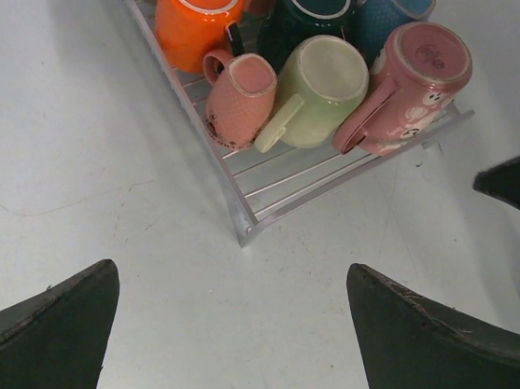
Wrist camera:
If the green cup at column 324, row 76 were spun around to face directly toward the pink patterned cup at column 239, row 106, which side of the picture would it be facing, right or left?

Left.

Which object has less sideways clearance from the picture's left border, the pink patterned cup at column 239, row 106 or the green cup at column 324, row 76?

The pink patterned cup.

